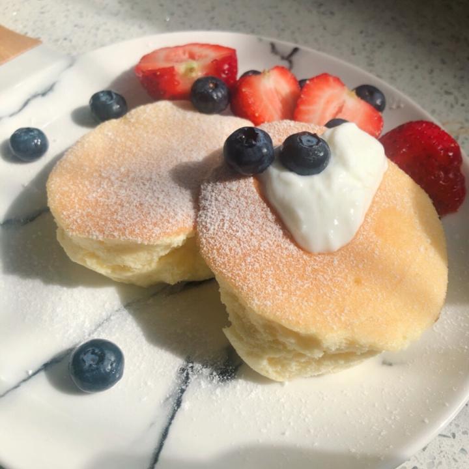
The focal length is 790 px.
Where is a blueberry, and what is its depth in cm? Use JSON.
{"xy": [96, 365], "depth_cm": 23.4}
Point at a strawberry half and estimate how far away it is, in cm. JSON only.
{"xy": [184, 69], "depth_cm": 30.1}
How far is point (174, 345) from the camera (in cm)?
25.0
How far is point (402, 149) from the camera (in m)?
0.277
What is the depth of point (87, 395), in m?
0.237
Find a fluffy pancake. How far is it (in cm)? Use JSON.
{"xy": [328, 286], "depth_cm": 23.1}
